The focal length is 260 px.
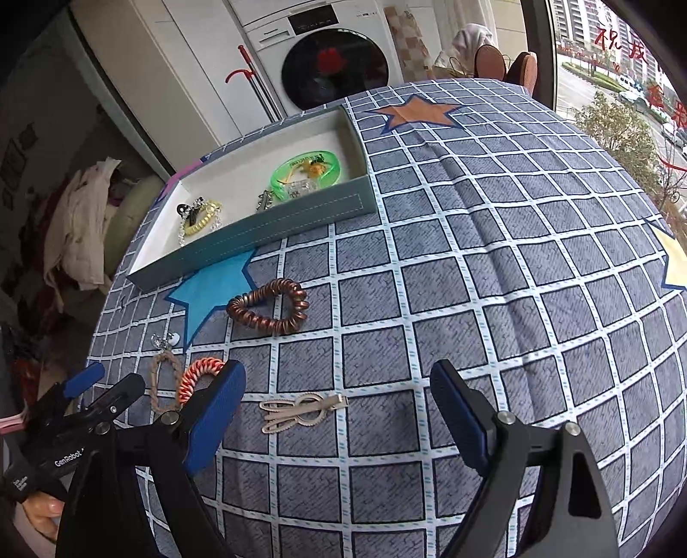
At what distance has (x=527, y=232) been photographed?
0.506 ft

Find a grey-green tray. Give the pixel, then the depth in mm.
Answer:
(275, 234), 220 mm

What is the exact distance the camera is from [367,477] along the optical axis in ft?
0.368

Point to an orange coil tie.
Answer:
(198, 373)

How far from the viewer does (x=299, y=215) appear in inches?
8.09

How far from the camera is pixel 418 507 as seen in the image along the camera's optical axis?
0.095m

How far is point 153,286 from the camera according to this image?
0.259 meters

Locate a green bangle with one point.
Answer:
[307,171]

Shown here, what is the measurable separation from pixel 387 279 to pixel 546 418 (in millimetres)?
133

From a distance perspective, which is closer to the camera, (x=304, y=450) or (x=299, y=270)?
(x=304, y=450)

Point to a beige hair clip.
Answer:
(300, 412)

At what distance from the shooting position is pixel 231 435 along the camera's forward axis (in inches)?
5.71

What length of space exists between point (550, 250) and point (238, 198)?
12.69 inches

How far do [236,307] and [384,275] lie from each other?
0.337ft

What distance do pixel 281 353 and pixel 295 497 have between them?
93 mm

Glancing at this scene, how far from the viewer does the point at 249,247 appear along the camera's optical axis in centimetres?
22.9

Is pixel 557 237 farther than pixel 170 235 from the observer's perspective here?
No

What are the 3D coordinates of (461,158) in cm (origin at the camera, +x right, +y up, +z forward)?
(12.3, 13.2, 21.3)

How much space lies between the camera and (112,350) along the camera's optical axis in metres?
0.243

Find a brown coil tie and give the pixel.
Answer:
(269,309)

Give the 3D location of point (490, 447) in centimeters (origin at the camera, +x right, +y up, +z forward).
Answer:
(4.6, -4.6, 6.0)

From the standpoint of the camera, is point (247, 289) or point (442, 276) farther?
point (247, 289)
